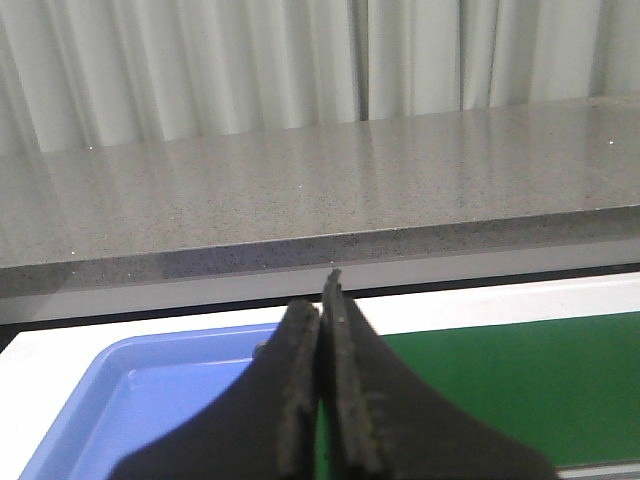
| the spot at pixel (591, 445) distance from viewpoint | 32.1 centimetres. |
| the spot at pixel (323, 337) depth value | 11.2 centimetres. |
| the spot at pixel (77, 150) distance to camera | 120.8 centimetres. |
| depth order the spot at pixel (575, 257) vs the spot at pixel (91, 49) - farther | The spot at pixel (91, 49). |
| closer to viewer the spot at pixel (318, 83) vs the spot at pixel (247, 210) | The spot at pixel (247, 210). |
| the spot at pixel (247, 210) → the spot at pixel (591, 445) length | 50.6 centimetres. |
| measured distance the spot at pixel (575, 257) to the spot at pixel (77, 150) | 110.8 centimetres. |
